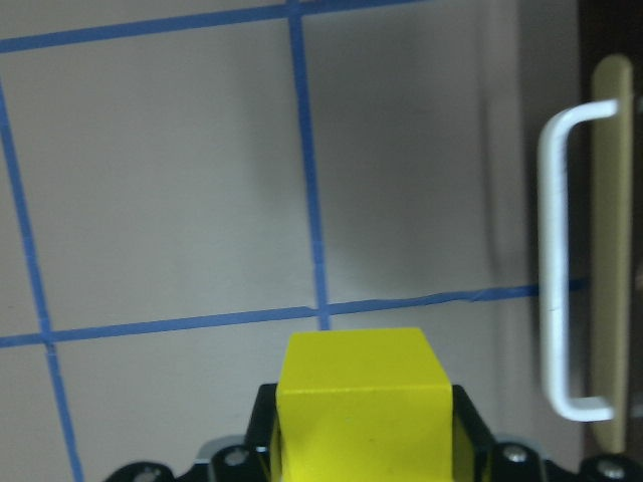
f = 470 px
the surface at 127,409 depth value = 42.0 cm.
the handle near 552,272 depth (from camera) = 29.9 cm.
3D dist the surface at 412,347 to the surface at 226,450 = 7.2 cm.
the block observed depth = 14.4 cm.
